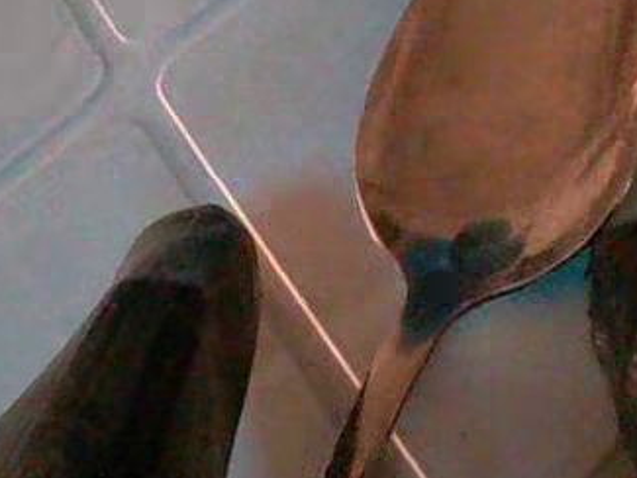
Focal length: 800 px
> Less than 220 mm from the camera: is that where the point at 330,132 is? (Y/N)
Y
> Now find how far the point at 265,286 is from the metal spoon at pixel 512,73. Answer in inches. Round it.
Roughly 2 in in a straight line.
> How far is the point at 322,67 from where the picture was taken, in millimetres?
About 129 mm.
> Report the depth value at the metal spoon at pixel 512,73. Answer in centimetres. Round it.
Approximately 11 cm.
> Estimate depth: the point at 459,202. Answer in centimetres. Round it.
11 cm, roughly.
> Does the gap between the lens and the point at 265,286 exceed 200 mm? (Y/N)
N
